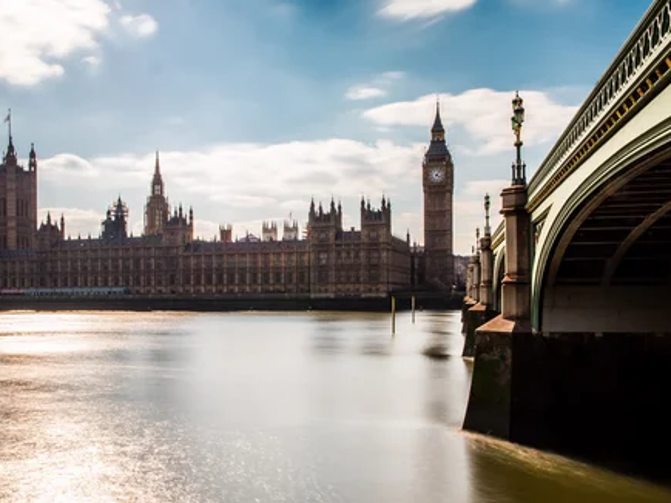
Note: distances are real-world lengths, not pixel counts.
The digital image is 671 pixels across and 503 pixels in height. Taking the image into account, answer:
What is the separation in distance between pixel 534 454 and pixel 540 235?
5366mm

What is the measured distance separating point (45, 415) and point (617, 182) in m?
17.7

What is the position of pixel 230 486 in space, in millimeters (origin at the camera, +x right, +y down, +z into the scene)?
(-2143, 4806, 16171)

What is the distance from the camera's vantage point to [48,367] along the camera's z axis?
36381 mm

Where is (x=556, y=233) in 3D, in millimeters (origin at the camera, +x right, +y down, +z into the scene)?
(4975, -400, 18117)

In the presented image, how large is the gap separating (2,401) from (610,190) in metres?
20.7

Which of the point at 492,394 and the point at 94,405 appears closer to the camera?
the point at 492,394

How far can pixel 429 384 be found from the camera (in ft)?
95.8

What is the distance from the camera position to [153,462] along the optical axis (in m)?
18.1

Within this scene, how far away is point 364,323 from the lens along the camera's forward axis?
2919 inches

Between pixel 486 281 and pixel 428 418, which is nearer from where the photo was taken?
pixel 428 418

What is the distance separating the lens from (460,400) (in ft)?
83.5

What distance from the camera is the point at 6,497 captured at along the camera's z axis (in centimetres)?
1529

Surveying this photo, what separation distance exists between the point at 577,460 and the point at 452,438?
3184 millimetres

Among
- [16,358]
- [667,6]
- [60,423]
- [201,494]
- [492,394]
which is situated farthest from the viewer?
[16,358]

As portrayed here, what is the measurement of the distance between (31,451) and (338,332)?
41.3m

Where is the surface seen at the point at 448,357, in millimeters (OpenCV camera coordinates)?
(5480, 5150, 38928)

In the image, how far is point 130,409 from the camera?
81.6ft

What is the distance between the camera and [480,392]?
19.0 m

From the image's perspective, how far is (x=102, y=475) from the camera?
55.5 ft

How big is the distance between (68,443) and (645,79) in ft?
51.9

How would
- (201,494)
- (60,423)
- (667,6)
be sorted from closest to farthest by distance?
(667,6)
(201,494)
(60,423)

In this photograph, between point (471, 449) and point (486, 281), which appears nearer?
point (471, 449)
